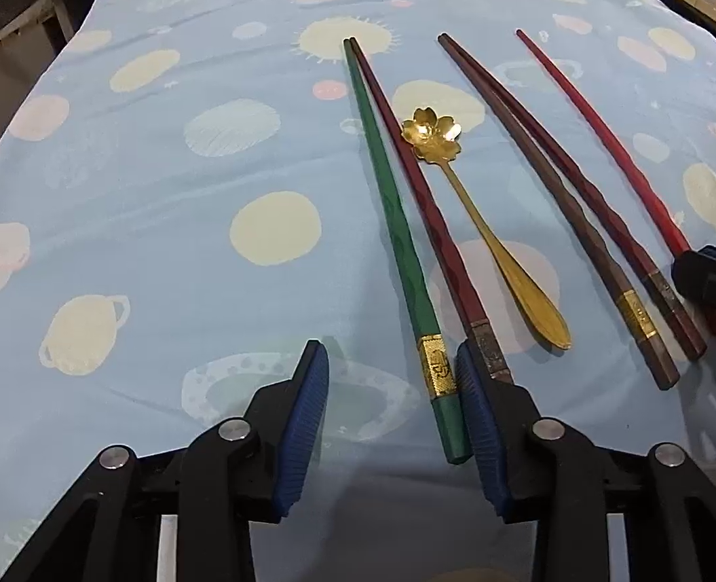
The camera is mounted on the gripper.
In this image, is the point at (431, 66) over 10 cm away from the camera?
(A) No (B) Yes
B
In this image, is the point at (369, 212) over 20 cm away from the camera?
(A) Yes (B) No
B
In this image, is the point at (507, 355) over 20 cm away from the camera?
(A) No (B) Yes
A
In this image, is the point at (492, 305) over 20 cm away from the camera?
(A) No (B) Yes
A
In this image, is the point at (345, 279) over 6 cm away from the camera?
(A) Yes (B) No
A
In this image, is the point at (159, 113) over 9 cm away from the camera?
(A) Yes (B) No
A
